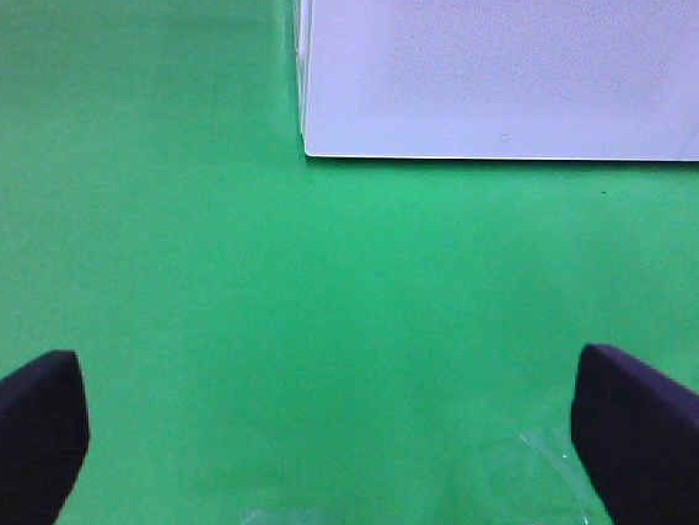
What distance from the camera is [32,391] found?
0.099 metres

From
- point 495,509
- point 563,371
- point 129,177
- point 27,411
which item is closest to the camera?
point 27,411

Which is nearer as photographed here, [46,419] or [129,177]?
[46,419]

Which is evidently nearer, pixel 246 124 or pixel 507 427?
pixel 507 427

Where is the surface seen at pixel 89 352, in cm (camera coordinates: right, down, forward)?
(-17.6, 6.1, 41.2)

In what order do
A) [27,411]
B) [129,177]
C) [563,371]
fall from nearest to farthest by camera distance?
[27,411], [563,371], [129,177]

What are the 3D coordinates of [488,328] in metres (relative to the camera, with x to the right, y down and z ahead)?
(0.102, 0.048, 0.452)

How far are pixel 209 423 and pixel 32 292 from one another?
0.171m

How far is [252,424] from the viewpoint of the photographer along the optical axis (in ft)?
1.273

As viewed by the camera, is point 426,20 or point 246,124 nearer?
point 426,20

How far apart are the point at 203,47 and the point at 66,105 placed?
0.549 ft

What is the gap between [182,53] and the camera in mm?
663

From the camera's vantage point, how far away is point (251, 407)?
1.297ft

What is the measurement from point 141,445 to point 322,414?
0.112 metres

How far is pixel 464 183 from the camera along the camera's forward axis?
0.556 m

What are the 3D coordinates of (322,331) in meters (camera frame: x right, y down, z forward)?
(-0.020, 0.049, 0.438)

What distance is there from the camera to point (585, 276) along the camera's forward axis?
49.3 cm

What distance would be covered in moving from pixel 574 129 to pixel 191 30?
0.441 metres

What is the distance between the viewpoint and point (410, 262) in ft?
1.601

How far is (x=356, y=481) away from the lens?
370 millimetres

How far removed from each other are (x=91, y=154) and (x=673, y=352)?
50.3 cm

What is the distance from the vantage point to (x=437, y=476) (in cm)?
37.7

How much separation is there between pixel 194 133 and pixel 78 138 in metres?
0.105
